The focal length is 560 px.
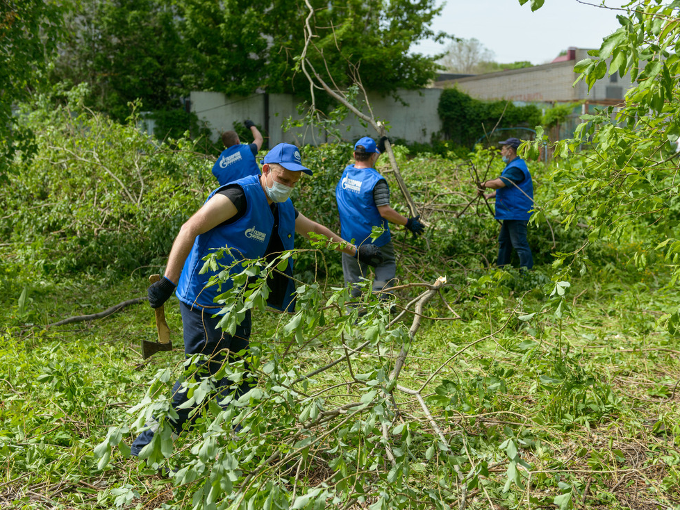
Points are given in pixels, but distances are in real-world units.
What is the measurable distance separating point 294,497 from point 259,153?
18.7ft

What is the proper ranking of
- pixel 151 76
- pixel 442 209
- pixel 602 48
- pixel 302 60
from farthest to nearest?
pixel 151 76 > pixel 442 209 > pixel 302 60 > pixel 602 48

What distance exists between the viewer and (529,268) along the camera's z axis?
5.90 metres

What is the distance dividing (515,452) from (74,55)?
813 inches

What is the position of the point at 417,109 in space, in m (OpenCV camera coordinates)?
(3.44, -6.50, 24.82)

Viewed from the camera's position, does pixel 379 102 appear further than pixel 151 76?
Yes

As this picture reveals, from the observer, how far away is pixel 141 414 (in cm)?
177

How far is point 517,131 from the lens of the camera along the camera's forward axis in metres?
23.4

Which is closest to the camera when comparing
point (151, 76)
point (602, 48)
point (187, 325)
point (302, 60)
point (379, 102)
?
point (602, 48)

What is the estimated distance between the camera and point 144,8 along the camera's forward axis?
1942 cm

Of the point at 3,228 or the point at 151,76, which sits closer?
the point at 3,228

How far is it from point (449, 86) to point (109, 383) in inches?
1432

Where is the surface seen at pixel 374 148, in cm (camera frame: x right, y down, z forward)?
(29, -91, 476)

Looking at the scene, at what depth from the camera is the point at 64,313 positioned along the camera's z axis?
18.0 feet

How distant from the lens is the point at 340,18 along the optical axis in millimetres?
22047

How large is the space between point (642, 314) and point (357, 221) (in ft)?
8.66

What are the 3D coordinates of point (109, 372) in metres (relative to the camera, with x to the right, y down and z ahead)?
(-1.59, 0.81, 3.86)

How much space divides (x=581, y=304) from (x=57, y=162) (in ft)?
22.1

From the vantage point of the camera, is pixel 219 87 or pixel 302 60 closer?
pixel 302 60

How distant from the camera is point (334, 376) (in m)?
3.98

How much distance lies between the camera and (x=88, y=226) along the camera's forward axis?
7168 millimetres

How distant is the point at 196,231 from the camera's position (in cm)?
273

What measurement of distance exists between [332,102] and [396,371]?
19826 mm
